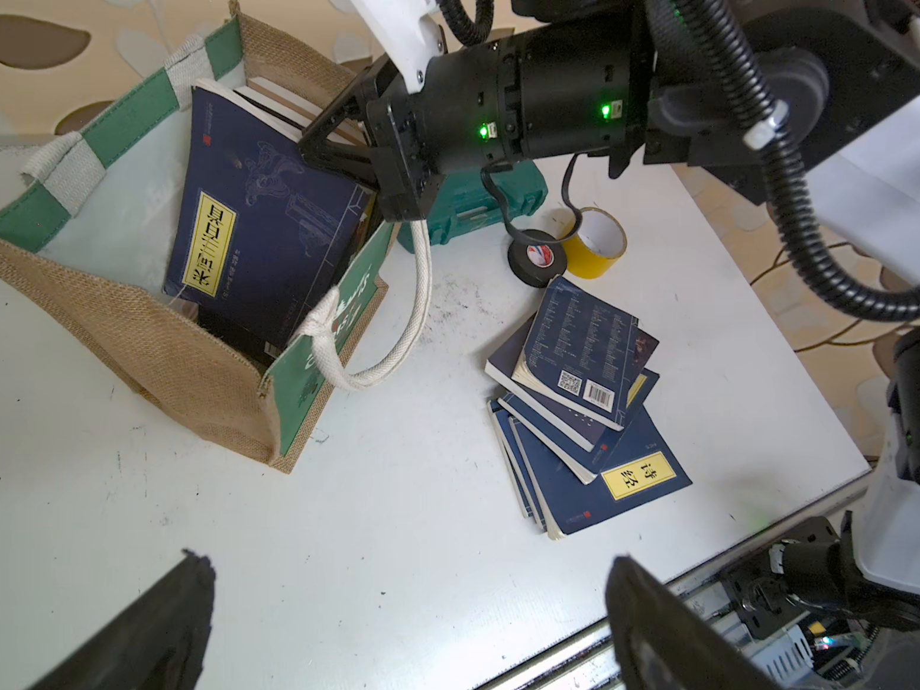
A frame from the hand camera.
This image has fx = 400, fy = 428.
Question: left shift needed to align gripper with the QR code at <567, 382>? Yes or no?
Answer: No.

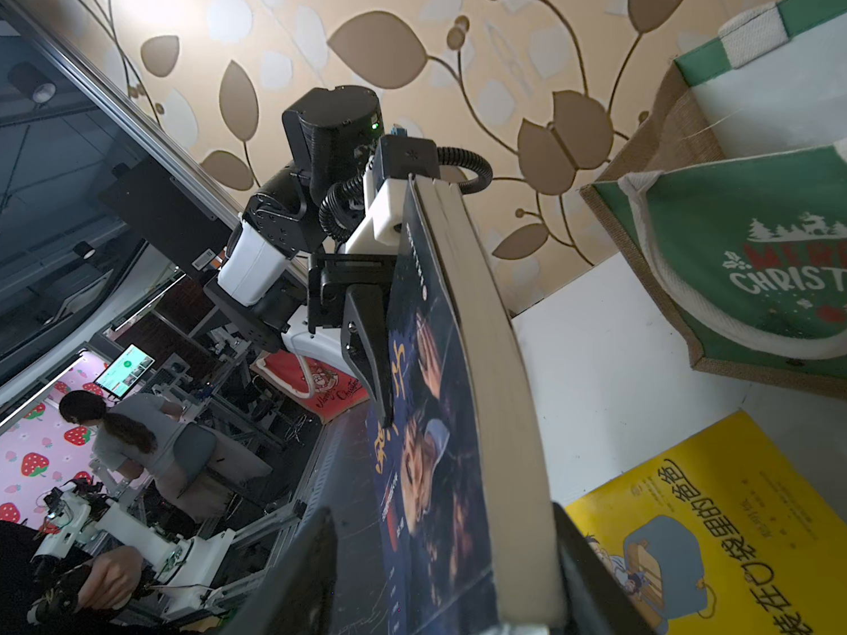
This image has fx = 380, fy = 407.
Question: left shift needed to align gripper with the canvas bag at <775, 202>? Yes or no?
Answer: No.

